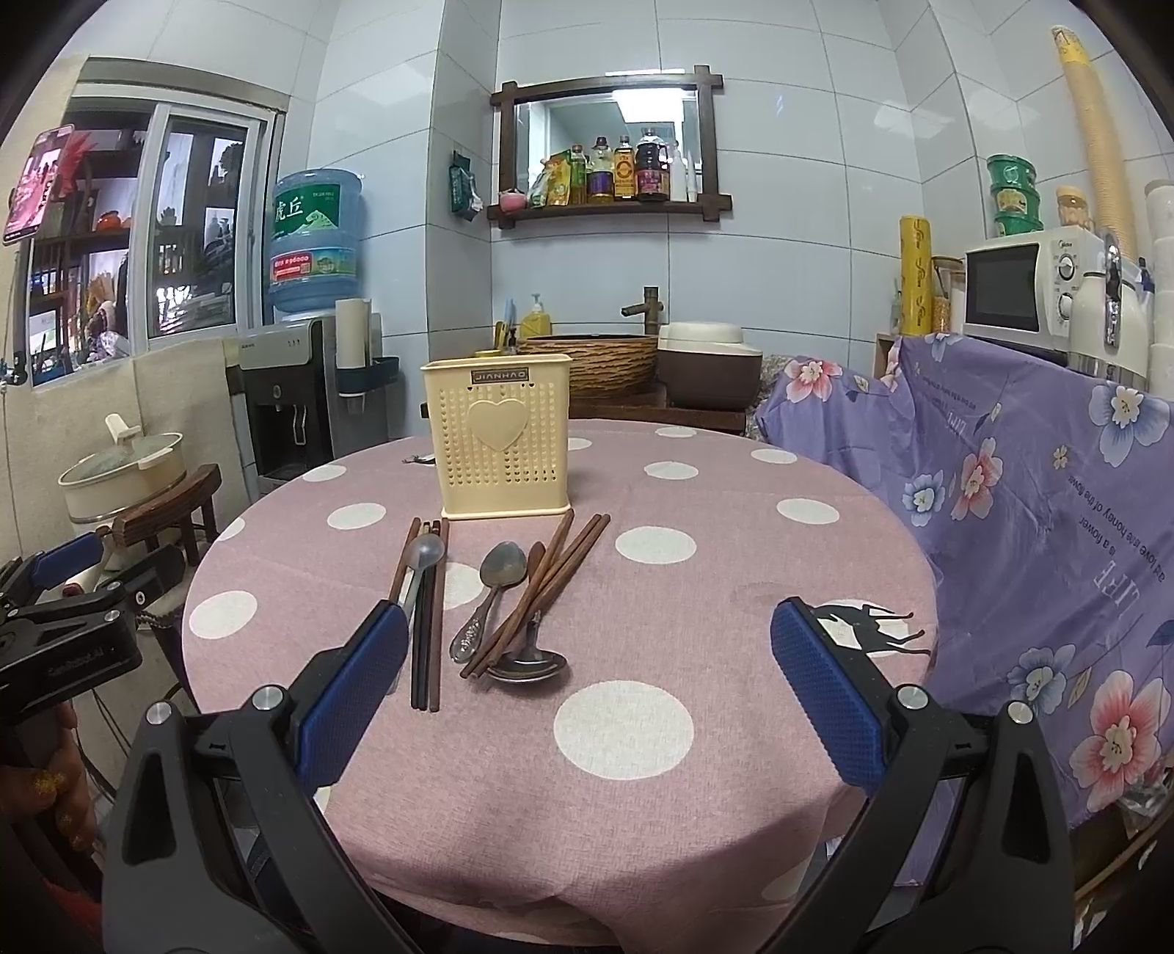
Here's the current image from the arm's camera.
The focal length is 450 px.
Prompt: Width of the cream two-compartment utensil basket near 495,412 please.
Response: roughly 13.0cm

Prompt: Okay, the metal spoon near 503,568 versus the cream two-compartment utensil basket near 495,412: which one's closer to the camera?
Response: the metal spoon

